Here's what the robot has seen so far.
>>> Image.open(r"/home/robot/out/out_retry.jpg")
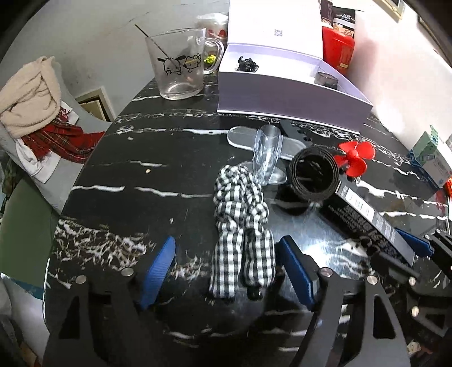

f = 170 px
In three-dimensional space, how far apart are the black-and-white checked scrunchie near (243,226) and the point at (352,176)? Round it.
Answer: 12 centimetres
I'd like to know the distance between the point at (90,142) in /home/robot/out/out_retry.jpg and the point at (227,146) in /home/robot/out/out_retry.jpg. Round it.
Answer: 73 centimetres
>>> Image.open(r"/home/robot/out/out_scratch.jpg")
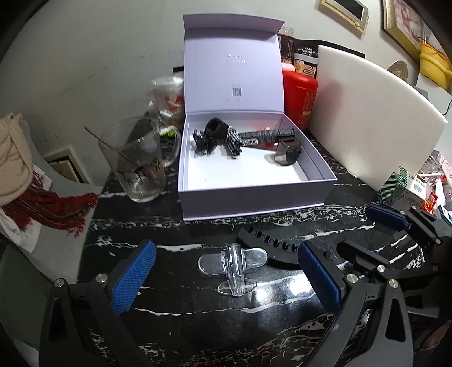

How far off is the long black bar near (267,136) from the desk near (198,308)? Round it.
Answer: 31 centimetres
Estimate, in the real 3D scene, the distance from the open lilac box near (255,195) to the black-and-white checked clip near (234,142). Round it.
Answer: 14 centimetres
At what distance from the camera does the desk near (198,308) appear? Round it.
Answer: 16 centimetres
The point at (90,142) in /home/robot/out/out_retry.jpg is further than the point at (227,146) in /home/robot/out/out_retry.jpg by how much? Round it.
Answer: 39 centimetres
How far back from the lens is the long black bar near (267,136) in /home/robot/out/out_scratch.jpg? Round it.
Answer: 32 centimetres
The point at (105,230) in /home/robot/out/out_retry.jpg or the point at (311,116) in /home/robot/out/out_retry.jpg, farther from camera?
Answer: the point at (311,116) in /home/robot/out/out_retry.jpg
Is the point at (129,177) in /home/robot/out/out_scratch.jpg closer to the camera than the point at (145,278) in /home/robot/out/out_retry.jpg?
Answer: no
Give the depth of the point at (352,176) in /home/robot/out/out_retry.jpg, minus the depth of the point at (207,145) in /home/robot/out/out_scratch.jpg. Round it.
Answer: -19 centimetres
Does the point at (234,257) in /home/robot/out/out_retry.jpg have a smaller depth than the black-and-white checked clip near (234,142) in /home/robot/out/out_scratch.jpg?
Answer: yes
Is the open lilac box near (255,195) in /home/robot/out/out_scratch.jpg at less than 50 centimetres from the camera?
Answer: yes
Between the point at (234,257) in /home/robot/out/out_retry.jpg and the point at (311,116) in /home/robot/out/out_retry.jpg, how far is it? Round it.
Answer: 21 centimetres
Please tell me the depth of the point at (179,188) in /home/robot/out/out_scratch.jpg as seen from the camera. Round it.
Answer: 20 centimetres
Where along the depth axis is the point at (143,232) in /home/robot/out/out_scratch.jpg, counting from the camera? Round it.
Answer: 22 centimetres
